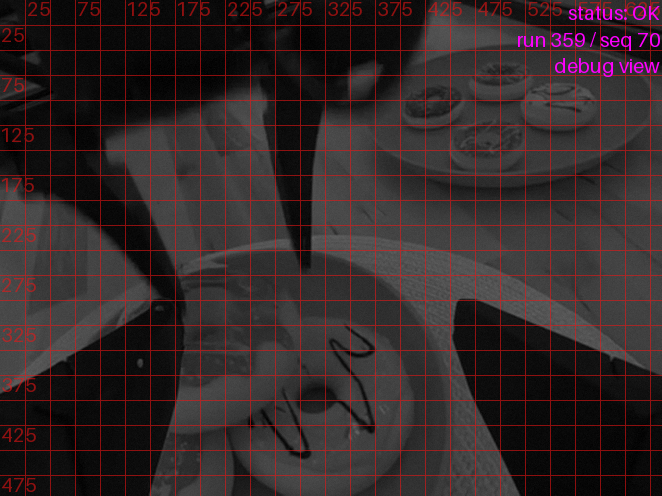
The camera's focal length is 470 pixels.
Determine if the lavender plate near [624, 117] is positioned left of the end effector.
no

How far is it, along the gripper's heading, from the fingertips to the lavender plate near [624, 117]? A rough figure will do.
About 10 inches, forward only.

